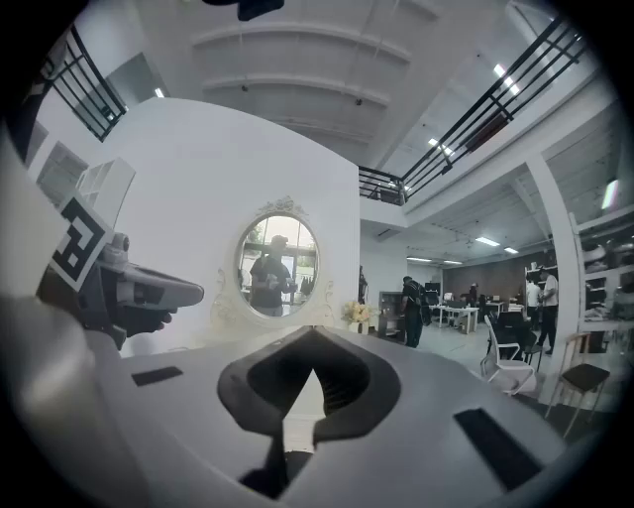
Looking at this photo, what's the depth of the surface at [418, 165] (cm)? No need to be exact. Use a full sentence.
The estimated depth of the surface at [418, 165] from the camera is 247 centimeters.
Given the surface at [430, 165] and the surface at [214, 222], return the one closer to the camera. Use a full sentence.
Between the surface at [430, 165] and the surface at [214, 222], the one more in the foreground is the surface at [214, 222].
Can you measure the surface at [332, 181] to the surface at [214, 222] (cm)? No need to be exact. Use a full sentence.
Measured in 3D, the distance from the surface at [332, 181] to the surface at [214, 222] is 76 centimeters.
